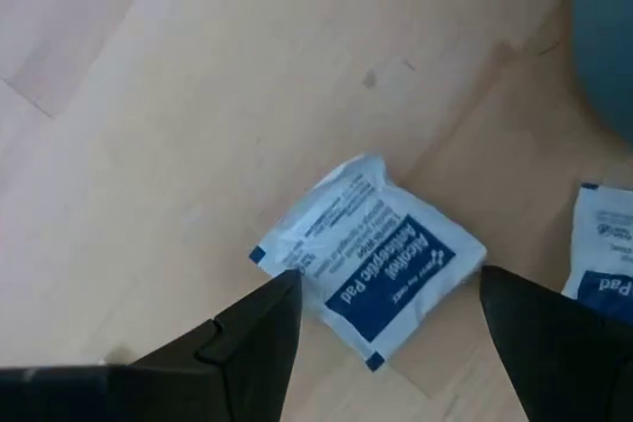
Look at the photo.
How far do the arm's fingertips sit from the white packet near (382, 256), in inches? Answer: 0.3 inches.
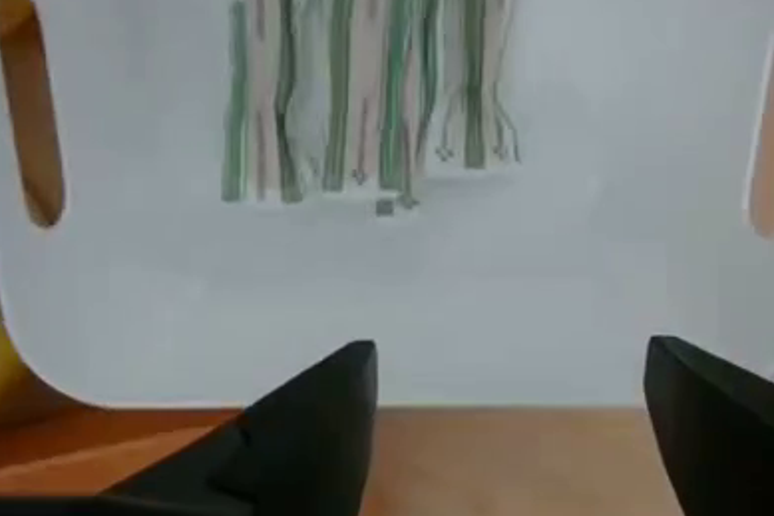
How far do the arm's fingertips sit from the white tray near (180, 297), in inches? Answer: 6.2 inches.
